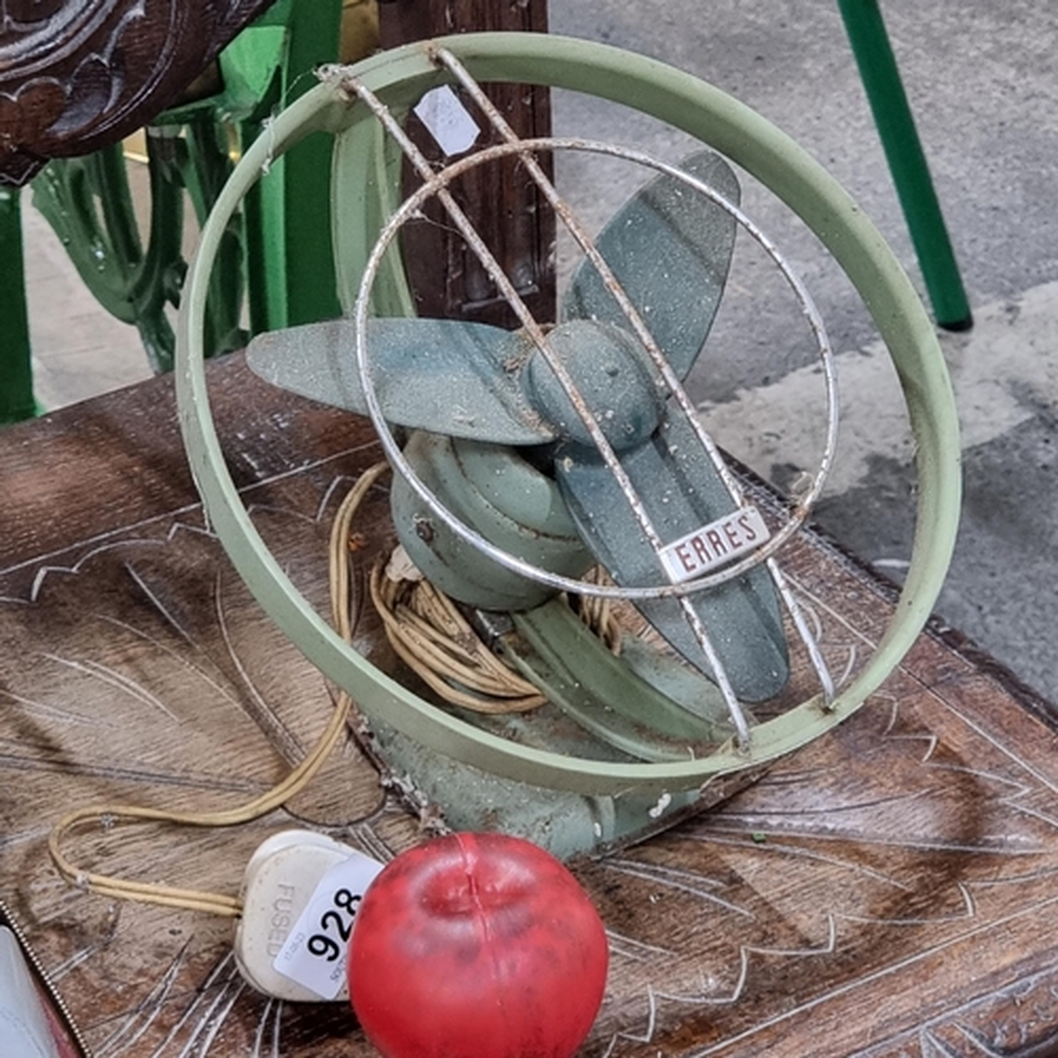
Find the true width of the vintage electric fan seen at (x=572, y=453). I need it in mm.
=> Around 271mm
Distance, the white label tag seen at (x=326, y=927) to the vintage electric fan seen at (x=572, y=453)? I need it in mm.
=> Around 175mm
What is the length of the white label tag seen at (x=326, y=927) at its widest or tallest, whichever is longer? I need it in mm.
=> Around 47mm
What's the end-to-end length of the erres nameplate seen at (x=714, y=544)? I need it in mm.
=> Around 35mm
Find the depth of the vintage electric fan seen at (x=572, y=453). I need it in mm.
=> Around 833mm
